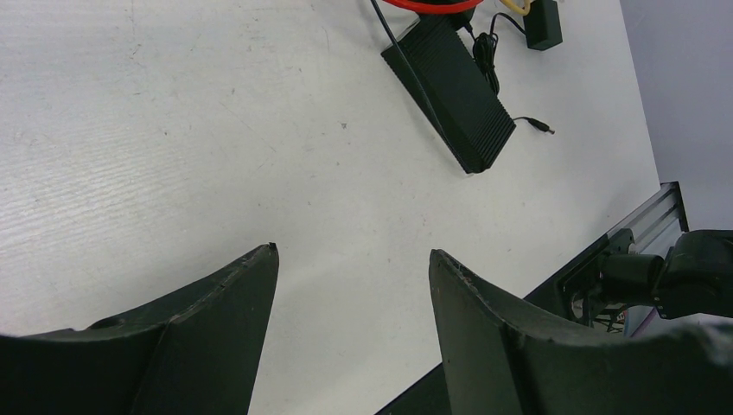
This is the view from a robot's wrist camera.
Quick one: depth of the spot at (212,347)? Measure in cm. The spot at (212,347) sits about 8.9 cm away.
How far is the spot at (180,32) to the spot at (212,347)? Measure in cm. ~22.0 cm
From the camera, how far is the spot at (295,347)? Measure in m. Maybe 0.260 m.
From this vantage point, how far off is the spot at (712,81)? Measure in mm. 562 mm.
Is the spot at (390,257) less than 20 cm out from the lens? No.
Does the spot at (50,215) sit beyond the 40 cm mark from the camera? No.
